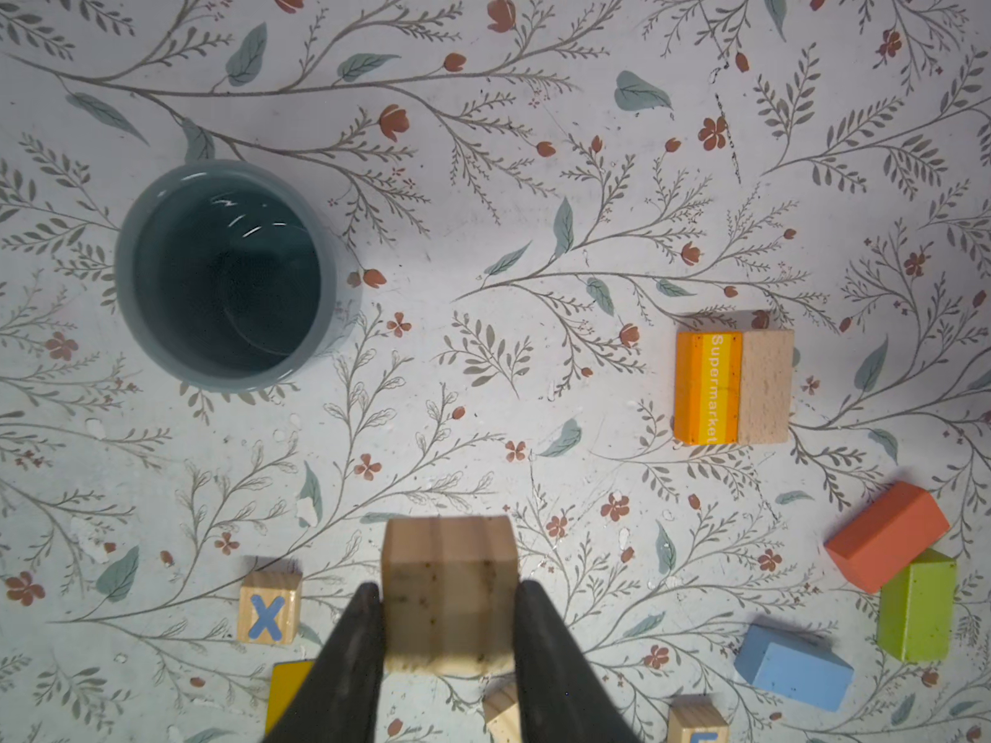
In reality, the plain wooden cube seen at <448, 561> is 1 inch wide.
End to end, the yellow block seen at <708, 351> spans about 2 inches.
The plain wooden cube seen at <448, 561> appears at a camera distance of 4 inches.
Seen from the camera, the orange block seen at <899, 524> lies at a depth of 10 inches.
